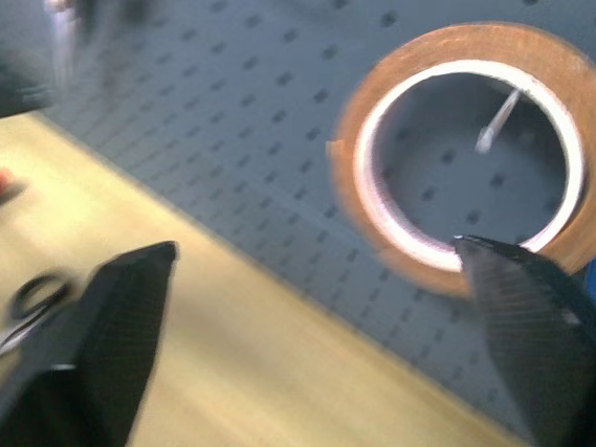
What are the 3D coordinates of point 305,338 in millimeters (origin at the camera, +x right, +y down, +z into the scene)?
(6, 88, 317)

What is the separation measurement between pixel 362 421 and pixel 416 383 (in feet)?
0.166

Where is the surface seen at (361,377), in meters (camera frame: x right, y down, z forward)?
(0.047, 0.113, 0.304)

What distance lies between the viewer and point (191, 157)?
1.043 ft

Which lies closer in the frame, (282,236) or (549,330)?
(549,330)

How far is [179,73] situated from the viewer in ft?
0.903

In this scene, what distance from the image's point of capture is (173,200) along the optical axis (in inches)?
14.40

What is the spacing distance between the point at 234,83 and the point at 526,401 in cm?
22.9

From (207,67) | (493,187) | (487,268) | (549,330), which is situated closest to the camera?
(549,330)

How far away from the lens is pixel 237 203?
0.319 meters

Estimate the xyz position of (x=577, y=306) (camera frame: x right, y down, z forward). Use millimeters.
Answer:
(48, 14, 72)

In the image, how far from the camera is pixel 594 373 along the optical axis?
2.52 inches

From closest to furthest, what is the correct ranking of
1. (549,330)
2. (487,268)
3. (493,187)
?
1. (549,330)
2. (487,268)
3. (493,187)

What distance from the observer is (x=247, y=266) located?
0.349 metres

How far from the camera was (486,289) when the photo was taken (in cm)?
9.7

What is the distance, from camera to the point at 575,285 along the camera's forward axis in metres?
0.079

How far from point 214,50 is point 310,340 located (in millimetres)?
217

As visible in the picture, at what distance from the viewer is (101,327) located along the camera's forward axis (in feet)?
0.218

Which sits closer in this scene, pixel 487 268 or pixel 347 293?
pixel 487 268

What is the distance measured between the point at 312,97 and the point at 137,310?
17.8cm

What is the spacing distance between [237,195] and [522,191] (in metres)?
0.193

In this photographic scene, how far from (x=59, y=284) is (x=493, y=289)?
336 mm

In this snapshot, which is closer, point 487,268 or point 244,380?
point 487,268
